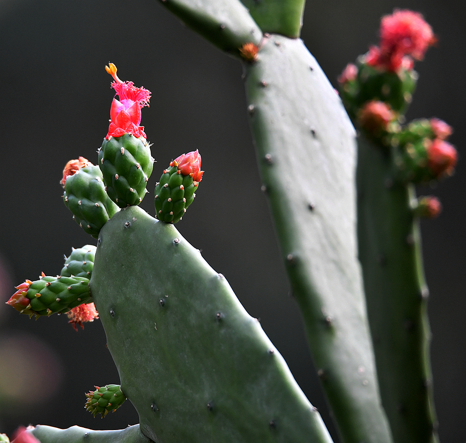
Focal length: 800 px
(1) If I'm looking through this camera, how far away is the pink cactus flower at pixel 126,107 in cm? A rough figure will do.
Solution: 49 cm
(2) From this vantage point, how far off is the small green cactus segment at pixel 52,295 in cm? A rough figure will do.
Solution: 49 cm
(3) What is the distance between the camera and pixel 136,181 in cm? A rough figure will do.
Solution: 48 cm
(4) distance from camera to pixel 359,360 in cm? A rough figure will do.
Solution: 45 cm
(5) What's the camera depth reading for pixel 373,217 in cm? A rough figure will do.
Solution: 35 cm
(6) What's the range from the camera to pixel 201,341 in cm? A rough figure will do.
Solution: 45 cm
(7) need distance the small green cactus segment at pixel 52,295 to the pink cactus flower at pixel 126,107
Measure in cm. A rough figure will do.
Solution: 12 cm
